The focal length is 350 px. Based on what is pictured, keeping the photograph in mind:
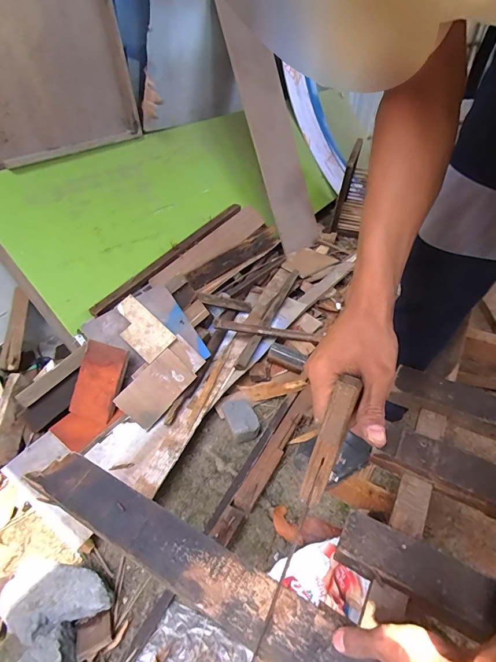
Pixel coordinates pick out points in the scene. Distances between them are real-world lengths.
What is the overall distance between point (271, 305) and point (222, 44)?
3.953 ft

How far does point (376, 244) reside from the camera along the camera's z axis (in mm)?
331

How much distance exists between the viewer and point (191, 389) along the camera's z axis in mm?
928

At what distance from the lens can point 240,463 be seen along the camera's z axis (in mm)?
865

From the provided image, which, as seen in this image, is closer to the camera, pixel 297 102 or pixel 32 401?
pixel 32 401

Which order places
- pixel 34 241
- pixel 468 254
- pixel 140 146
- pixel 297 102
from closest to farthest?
1. pixel 468 254
2. pixel 34 241
3. pixel 140 146
4. pixel 297 102

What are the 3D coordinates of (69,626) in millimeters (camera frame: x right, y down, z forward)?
(-308, 511, 603)

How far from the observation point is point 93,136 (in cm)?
114.2

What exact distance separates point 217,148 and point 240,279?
23.56 inches

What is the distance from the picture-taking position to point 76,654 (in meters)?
0.58

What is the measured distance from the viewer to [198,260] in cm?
124.8

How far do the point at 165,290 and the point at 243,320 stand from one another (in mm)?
315

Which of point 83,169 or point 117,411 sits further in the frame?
point 83,169

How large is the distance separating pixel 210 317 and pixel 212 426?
1.130 ft

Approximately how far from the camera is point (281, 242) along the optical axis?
159.0cm

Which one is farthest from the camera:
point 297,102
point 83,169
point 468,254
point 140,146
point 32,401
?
point 297,102

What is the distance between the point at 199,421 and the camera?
34.44 inches

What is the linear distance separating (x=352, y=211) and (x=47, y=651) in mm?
1970

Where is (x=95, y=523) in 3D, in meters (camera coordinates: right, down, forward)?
(-0.184, 0.233, 0.422)

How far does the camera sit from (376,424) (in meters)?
0.28

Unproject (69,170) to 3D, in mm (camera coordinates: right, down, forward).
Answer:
(-516, -464, 1009)

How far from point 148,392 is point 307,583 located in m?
0.53
